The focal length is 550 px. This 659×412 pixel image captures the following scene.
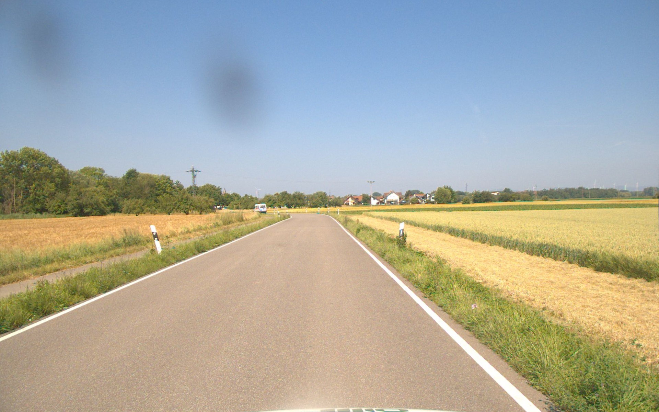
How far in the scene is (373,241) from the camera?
20.1 m

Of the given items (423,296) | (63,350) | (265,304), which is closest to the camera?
(63,350)

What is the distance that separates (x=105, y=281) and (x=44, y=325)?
10.4 ft

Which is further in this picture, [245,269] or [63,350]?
[245,269]

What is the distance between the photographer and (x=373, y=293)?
31.9ft

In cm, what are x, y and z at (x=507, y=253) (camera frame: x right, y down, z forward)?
(683, 192, 2188)

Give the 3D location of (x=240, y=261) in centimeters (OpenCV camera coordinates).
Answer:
(-264, 157, 1545)

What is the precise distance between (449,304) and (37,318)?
20.0 ft

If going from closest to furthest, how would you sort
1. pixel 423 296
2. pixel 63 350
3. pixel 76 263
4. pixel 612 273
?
pixel 63 350, pixel 423 296, pixel 612 273, pixel 76 263

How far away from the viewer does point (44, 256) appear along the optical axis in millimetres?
19242

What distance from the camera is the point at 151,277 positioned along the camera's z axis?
12.8 meters

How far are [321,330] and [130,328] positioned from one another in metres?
2.50

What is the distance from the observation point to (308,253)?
17410 mm

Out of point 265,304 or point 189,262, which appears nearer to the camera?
point 265,304

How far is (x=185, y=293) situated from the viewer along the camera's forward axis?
394 inches

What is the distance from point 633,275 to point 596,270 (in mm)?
1966

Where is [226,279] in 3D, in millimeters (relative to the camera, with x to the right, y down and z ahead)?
(-2280, 1545, 11627)

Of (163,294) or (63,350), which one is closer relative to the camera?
(63,350)

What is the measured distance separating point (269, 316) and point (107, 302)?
3465 millimetres

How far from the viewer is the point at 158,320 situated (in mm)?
7762

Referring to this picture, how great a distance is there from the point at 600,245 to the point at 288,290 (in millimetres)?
12677

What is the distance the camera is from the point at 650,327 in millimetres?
8236

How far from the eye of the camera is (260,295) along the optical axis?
9.39 meters
